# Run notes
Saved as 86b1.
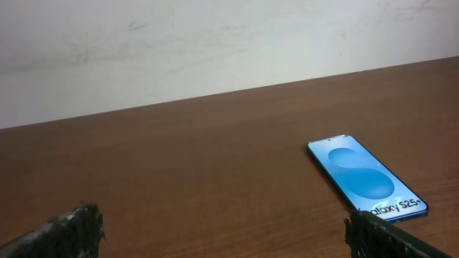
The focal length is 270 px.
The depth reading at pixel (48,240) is 70 mm.
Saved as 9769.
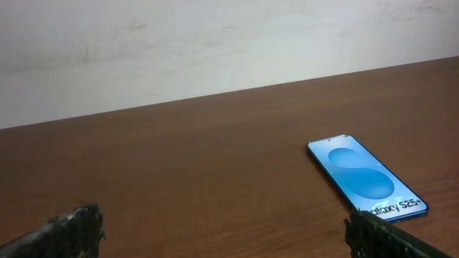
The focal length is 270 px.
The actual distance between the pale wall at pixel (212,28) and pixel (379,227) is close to 546 mm.
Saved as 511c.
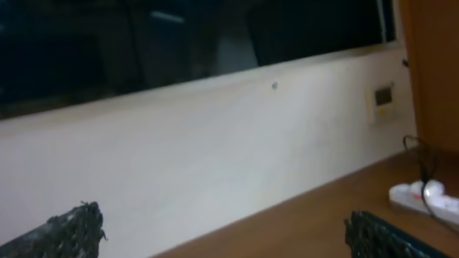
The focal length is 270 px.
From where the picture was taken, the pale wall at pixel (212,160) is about 689 mm away.
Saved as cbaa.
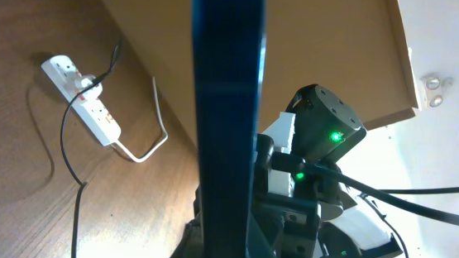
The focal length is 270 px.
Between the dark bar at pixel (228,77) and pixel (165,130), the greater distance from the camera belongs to pixel (165,130).
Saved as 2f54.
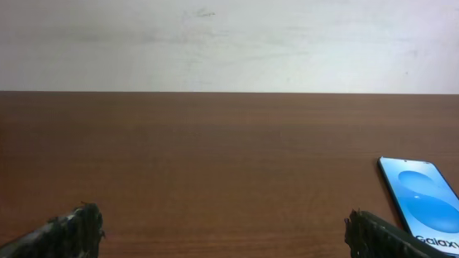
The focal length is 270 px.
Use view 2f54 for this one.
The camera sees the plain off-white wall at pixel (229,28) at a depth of 559 mm.
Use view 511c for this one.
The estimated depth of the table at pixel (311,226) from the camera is 646 mm.
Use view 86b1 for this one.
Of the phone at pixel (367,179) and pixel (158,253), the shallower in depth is pixel (158,253).
